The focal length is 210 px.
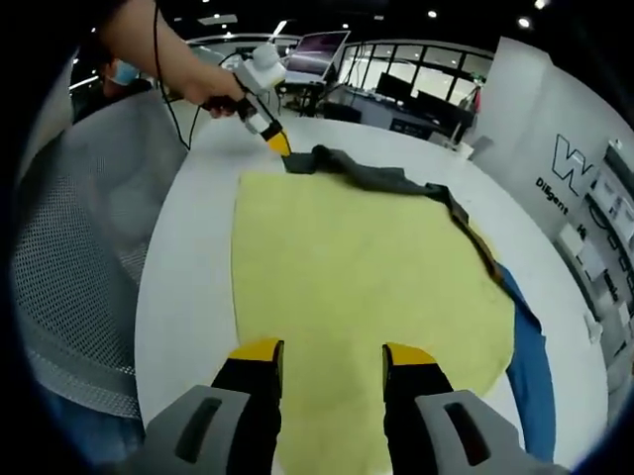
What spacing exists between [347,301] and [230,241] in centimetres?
12.7

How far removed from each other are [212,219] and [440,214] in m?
0.341

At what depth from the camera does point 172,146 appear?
0.269 metres

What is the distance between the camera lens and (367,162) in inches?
15.80

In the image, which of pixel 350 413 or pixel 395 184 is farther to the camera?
pixel 395 184

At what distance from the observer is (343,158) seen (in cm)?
31.3

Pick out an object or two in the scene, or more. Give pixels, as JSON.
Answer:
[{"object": "grey mesh chair", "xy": [69, 286]}]

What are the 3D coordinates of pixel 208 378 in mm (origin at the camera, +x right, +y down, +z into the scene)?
(-84, 92, 107)

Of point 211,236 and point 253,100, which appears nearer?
point 211,236

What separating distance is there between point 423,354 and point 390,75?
10.360ft

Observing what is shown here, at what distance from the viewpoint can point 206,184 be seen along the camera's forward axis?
0.252 meters

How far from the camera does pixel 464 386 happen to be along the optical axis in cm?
13.2

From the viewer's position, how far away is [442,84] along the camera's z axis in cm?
255.1

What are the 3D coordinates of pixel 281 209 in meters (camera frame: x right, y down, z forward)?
(-0.056, -0.045, 0.243)

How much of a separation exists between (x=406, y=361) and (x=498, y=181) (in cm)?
272.5

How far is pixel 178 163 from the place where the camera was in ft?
0.928

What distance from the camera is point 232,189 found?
0.253 m

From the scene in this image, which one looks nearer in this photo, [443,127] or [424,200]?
[424,200]
